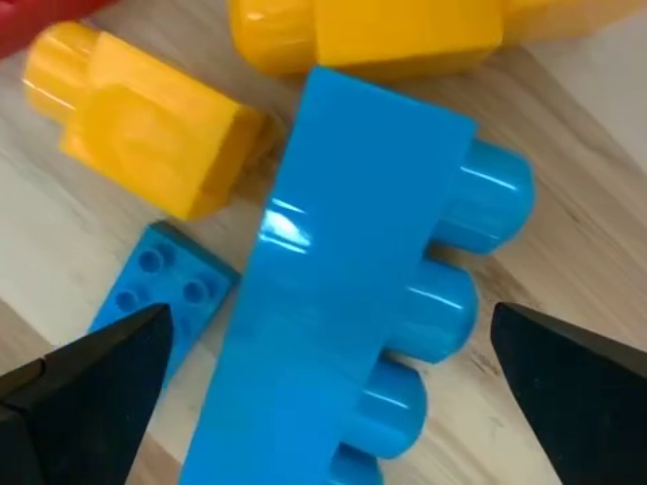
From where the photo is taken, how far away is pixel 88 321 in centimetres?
14.9

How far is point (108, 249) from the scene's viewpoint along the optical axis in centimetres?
14.3

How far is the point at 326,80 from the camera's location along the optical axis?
0.312 ft

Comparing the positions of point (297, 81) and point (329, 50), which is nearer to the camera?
point (329, 50)

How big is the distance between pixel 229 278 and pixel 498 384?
9.0 centimetres

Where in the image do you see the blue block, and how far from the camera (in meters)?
(330, 310), 0.106 meters

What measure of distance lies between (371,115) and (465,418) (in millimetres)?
103

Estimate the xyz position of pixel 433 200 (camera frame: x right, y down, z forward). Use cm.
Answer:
(2.4, -0.9, 9.8)

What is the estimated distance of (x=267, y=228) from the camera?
0.103 metres

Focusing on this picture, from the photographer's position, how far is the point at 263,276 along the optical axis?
106 millimetres

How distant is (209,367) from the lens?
0.486 feet

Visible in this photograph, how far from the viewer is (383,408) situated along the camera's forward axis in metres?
0.112

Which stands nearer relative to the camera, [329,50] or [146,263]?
[329,50]

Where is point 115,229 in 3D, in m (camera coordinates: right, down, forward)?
(-0.069, -0.004, 0.141)

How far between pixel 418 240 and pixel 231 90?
72 millimetres

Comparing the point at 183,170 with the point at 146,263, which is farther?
the point at 146,263

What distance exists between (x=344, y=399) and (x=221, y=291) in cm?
4.8

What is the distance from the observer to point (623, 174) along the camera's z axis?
12.3 centimetres
